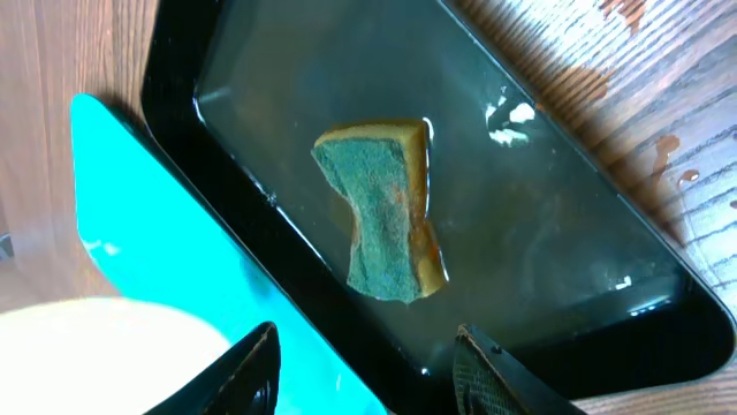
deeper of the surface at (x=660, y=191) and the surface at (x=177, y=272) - The surface at (x=177, y=272)
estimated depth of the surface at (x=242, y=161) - 26.0 cm
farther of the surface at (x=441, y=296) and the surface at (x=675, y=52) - The surface at (x=441, y=296)
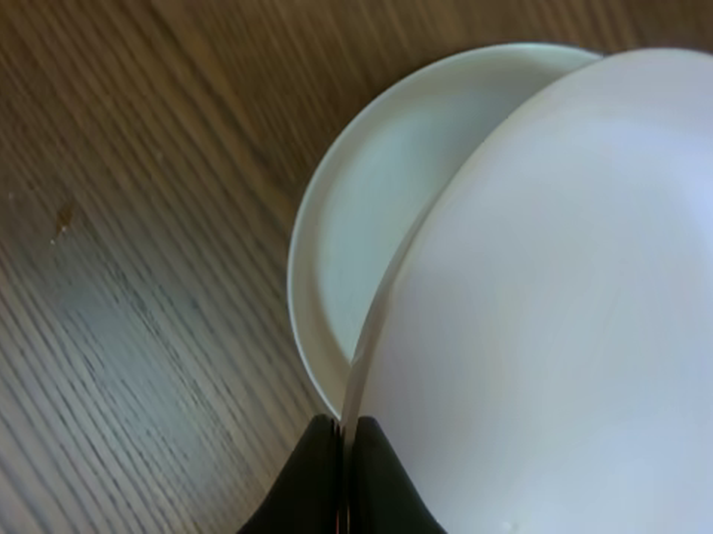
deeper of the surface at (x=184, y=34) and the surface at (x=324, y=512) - The surface at (x=184, y=34)
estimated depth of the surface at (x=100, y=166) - 20.2 cm
